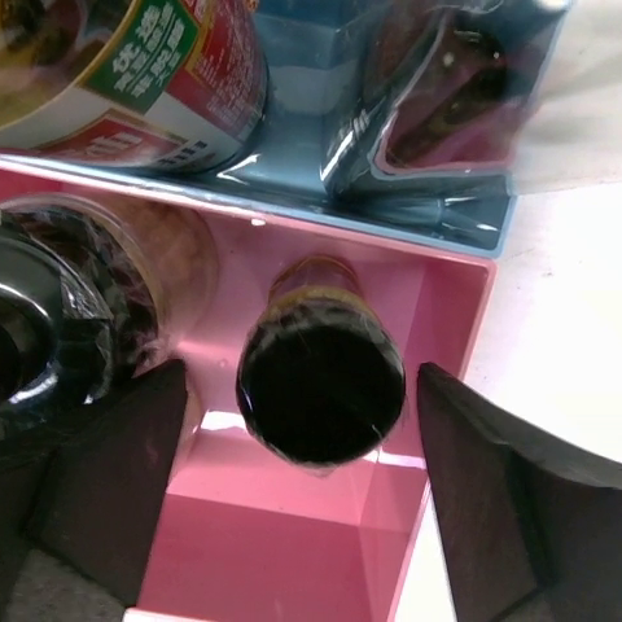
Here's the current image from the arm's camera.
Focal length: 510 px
Input: What is the remaining forward travel for the fingers to reach the blue tray at 437,214? Round it. (Use "absent" if it's out of view.)
Output: About 7 centimetres.
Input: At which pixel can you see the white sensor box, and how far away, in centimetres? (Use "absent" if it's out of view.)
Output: absent
Input: How far does the black-capped container at 9,324 sit to either side of the jaws? Round it. (Use "absent" if it's out of view.)
Output: 5 centimetres left.
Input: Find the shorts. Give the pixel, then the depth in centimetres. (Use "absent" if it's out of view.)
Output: absent
